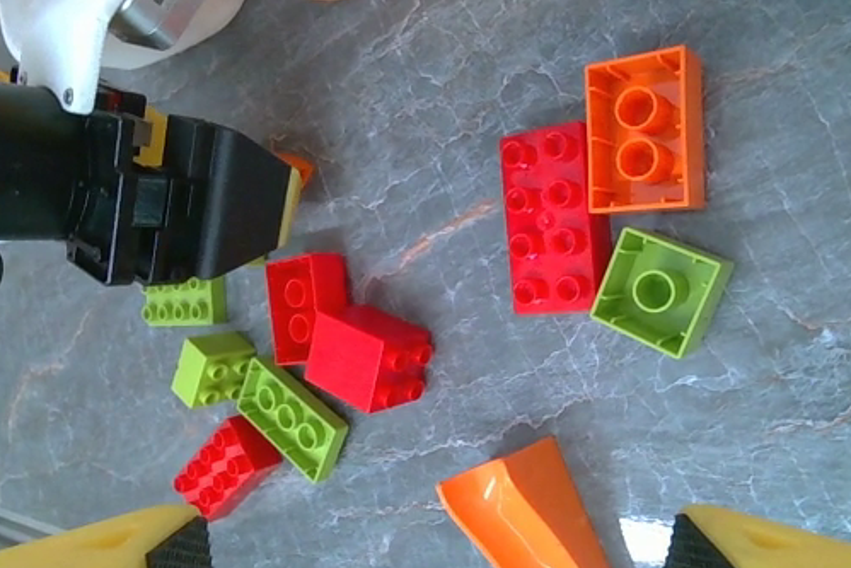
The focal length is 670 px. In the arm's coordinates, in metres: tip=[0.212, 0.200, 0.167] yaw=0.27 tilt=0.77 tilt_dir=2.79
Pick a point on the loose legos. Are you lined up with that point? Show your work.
Loose legos: pixel (556, 239)
Spot straight below the gripper: (729, 379)
Gap right in the image: about -0.051 m
Gap up in the image: about 0.045 m
Image right, in the arm's axes = (cos(yaw), sin(yaw)) = (cos(0.27), sin(0.27)) = (0.964, 0.267)
Image up, in the arm's axes = (-sin(yaw), cos(yaw)) = (-0.267, 0.964)
Move = gap right * image right + gap up * image up = -0.051 * (0.964, 0.267) + 0.045 * (-0.267, 0.964) = (-0.061, 0.030) m
New position = tip + move = (0.212, 0.200) + (-0.061, 0.030) = (0.151, 0.230) m
Distance to move = sqrt((-0.061)^2 + 0.030^2) = 0.068 m
Lined up (within 0.02 m)? 0.068 >= 0.02, so no
